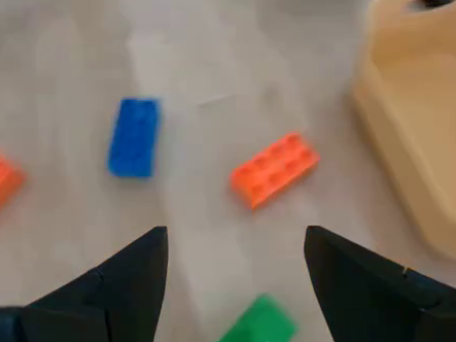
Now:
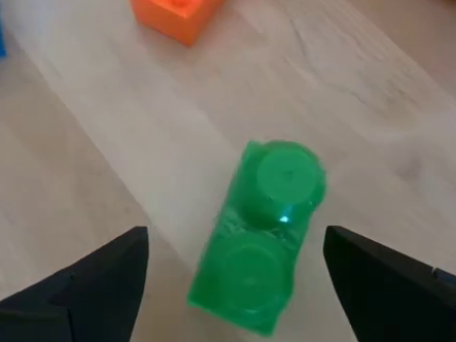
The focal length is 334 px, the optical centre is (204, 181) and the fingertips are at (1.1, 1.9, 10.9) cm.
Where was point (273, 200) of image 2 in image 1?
[258, 335]
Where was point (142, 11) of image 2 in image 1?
[232, 189]
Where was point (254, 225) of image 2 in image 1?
out of view
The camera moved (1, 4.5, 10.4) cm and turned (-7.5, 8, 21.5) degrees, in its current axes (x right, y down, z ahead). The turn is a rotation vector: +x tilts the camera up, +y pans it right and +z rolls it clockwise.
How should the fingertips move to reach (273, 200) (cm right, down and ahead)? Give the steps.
Match in image 1: (258, 335)
Lens distortion: small
With the camera's turn undone = (258, 335) rotated by (7.5, -8, -21.5) degrees = (252, 263)
Shift in y = 263 - 200 = 63 px
Pixels from centre = 263 - 181 = 82 px
Depth = (focal length × move down - pixels from centre × move ahead) / shift = (334 × 4.5 - 82 × 10.4) / 63 = (1503 - 852.8) / 63 = 650.2 / 63 = 10.3 cm
Right of the camera = (x - centre x) × depth / focal length = (273 - 204) × 10.3 / 334 = 2.1 cm
Down from the camera = (y - centre y) × depth / focal length = (200 - 181) × 10.3 / 334 = 0.6 cm
From the fingertips = (right, down, depth) - fingertips = (2.1, 0.6, 10.3) - (1.1, 1.9, 10.9) = (1.0, -1.3, -0.6) cm
Between the fingers? maybe
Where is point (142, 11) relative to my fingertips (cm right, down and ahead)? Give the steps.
Match in image 1: (232, 189)
Lens distortion: small
With the camera's turn undone = (232, 189) rotated by (7.5, -8, -21.5) degrees = (179, 144)
Shift in y = 144 - 11 = 133 px
Pixels from centre = 144 - 181 = -37 px
Depth = (focal length × move down - pixels from centre × move ahead) / shift = (334 × 4.5 - (-37) × 10.4) / 133 = (1503 - (-384.8)) / 133 = 1887.8 / 133 = 14.2 cm
Right of the camera = (x - centre x) × depth / focal length = (142 - 204) × 14.2 / 334 = -2.6 cm
Down from the camera = (y - centre y) × depth / focal length = (11 - 181) × 14.2 / 334 = -7.2 cm
From the fingertips = (right, down, depth) - fingertips = (-2.6, -7.2, 14.2) - (1.1, 1.9, 10.9) = (-3.7, -9.1, 3.3) cm
Between the fingers? no
